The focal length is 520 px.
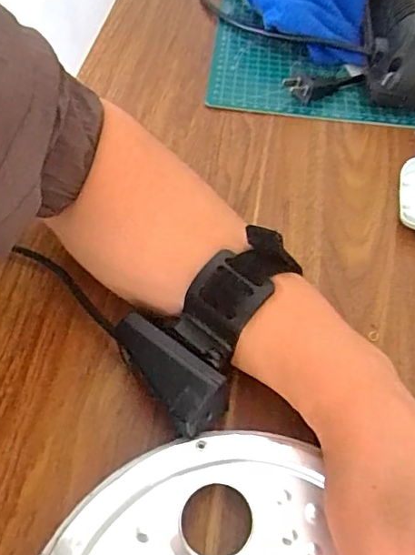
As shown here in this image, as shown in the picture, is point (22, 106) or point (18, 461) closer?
point (22, 106)

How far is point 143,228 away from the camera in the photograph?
0.920ft

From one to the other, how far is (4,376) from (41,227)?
0.332 feet

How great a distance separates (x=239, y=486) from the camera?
0.812 feet

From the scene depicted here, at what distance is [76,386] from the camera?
11.63 inches

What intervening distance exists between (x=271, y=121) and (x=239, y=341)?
248 millimetres

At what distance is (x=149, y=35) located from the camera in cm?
52.3

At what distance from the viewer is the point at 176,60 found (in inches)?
19.47

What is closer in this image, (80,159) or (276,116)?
(80,159)

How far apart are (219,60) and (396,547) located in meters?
0.434

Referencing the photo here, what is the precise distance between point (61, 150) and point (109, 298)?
0.088 meters

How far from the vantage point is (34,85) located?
0.240 m

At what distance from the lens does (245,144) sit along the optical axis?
1.386ft

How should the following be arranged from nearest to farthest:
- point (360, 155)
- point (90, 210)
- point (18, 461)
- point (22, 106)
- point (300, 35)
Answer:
point (22, 106) → point (18, 461) → point (90, 210) → point (360, 155) → point (300, 35)

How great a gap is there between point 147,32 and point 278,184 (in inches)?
9.64

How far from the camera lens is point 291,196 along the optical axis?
38.4 centimetres

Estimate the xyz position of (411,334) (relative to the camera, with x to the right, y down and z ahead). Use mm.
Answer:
(129, 36, 318)

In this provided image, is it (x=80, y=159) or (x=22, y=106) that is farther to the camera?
(x=80, y=159)

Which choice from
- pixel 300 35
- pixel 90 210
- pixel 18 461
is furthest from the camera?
pixel 300 35

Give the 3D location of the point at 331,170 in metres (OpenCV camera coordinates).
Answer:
(0.098, -0.084, 0.404)

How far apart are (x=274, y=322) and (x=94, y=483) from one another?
0.121m

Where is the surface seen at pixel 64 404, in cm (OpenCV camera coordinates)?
(-7.8, 7.0, 28.8)

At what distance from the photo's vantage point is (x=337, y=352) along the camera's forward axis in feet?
0.802
